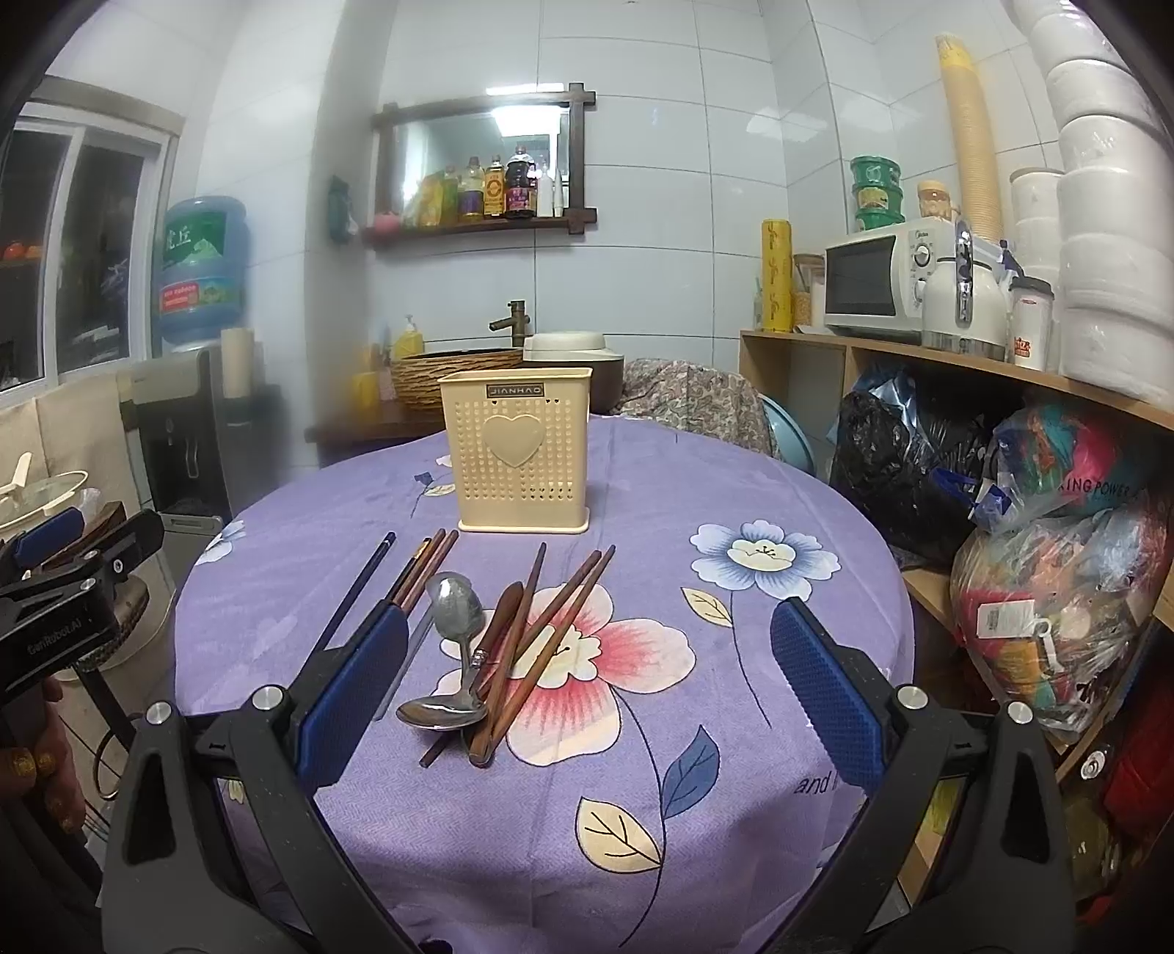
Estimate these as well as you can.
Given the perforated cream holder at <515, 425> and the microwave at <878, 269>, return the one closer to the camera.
the perforated cream holder
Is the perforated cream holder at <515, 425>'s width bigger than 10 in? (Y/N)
N
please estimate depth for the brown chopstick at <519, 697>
9.2 in
